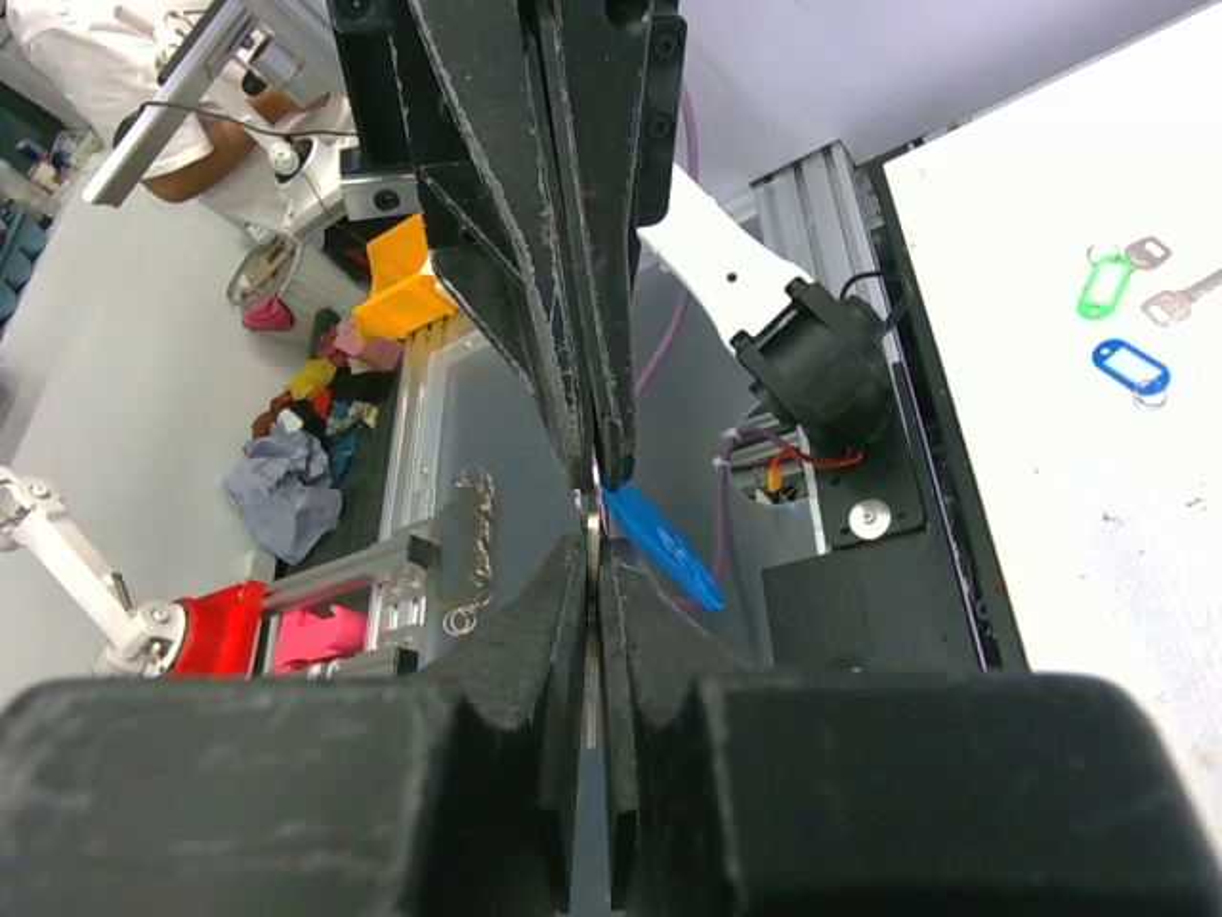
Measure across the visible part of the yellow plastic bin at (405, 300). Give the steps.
True span: about 13.6 cm
Opposite edges: (377, 239), (411, 332)
Apparent span = sqrt((411 - 377)^2 + (332 - 239)^2) = 99 px
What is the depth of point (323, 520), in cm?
240.0
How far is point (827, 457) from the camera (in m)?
0.562
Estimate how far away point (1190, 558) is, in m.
0.417
